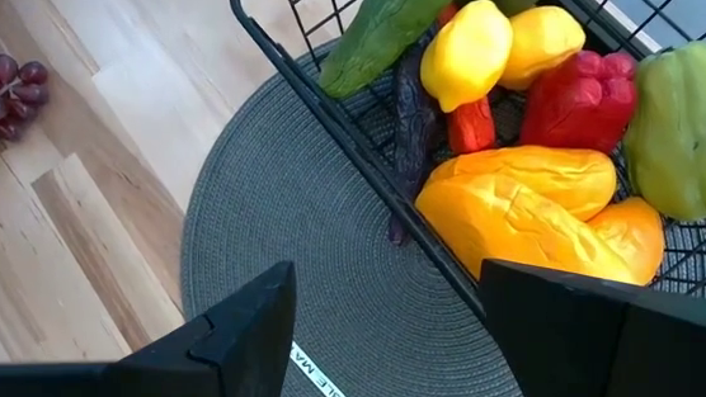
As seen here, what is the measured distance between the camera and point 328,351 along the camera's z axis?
28.6 centimetres

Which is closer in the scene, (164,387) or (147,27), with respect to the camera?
(164,387)

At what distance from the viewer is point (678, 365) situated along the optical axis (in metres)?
0.049

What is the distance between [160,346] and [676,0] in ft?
1.369

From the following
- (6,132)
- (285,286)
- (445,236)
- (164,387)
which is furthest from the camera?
(6,132)

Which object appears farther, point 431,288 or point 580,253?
point 431,288

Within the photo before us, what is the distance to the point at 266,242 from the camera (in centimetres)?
30.6

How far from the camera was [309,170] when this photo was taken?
31.5 centimetres

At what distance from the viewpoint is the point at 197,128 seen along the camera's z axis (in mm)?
331

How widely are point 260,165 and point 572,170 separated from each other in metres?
0.214

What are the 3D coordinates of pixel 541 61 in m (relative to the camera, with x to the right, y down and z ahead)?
(0.125, -0.091, 0.274)

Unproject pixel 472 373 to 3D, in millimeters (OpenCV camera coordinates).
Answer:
(81, 119, 276)

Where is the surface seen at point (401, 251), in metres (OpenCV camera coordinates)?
(0.035, 0.039, 0.297)

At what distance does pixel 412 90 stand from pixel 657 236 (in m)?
0.176

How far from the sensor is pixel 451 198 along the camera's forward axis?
221mm

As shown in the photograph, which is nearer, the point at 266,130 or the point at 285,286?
the point at 285,286

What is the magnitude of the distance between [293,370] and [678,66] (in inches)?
11.75

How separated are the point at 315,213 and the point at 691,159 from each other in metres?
0.232

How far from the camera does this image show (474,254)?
212 millimetres

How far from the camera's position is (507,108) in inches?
12.32

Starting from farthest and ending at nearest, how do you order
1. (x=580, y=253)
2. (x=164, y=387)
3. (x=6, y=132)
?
(x=6, y=132), (x=580, y=253), (x=164, y=387)

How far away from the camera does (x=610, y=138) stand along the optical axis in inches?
9.85

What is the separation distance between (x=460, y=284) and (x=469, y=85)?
0.433 feet
